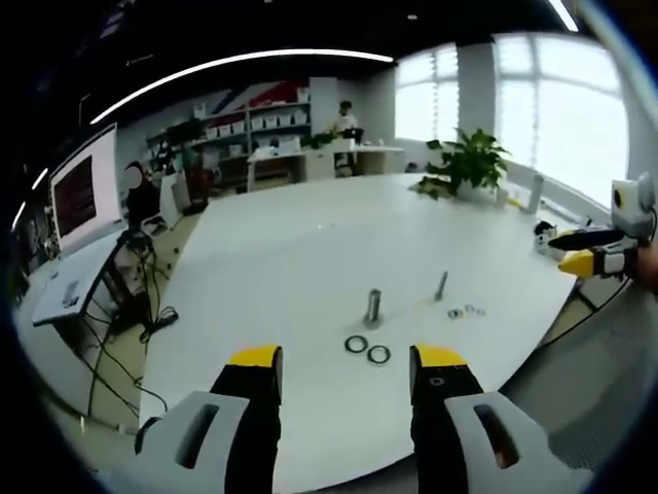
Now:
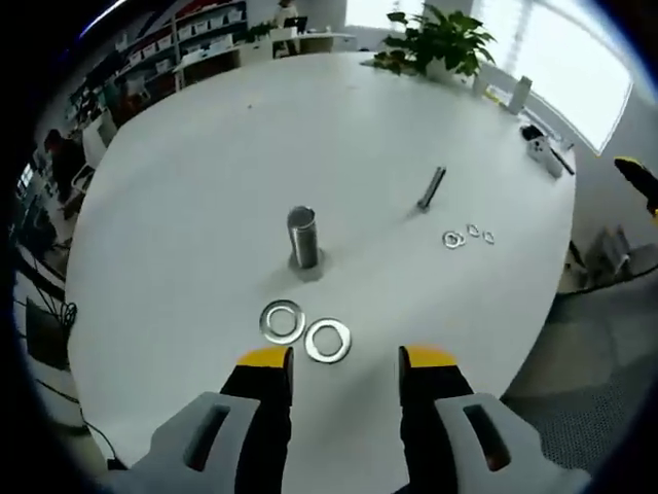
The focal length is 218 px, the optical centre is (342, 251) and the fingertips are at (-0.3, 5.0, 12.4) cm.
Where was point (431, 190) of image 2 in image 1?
[441, 286]
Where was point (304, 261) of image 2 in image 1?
[372, 317]
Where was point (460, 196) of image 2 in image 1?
[464, 289]
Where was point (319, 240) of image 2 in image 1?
[378, 310]
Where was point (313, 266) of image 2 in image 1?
[375, 320]
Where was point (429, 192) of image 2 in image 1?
[440, 287]
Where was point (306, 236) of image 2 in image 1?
[376, 302]
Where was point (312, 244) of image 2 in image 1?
[378, 305]
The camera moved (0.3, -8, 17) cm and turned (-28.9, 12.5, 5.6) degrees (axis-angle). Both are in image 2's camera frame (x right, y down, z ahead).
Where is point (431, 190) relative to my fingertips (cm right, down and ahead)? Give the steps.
In image 1: (441, 286)
Lens distortion: too large to triangulate
Estimated depth ≈ 20.2 cm
Right of the camera ≈ 8.9 cm
Down from the camera ≈ -6.2 cm
Offset = (right, down, depth) − fingertips = (8.9, -6.2, 20.2) − (-0.3, 5.0, 12.4) = (9.2, -11.2, 7.8) cm
Between the fingers? no
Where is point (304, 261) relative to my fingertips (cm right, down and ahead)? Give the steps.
In image 1: (372, 317)
Lens distortion: small
Corrected for the turn = (372, 317) rotated by (28.9, -12.5, -5.6) degrees = (324, 203)
Parallax in y = 203 − 261 = -58 px
Pixels from centre = 203 − 251 = -48 px
Depth = (focal length × move down − pixels from centre × move ahead) ÷ parallax = (218 × (-8) − (-48) × 17) ÷ (-58) = (-1744 − (-816)) ÷ (-58) = -928 ÷ (-58) = 16.0 cm
Right of the camera = (x − centre x) × depth ÷ focal length = (304 − 342) × 16.0 ÷ 218 = -2.8 cm
Down from the camera = (y − centre y) × depth ÷ focal length = (261 − 251) × 16.0 ÷ 218 = 0.7 cm
Offset = (right, down, depth) − fingertips = (-2.8, 0.7, 16.0) − (-0.3, 5.0, 12.4) = (-2.5, -4.3, 3.6) cm
Between the fingers? no
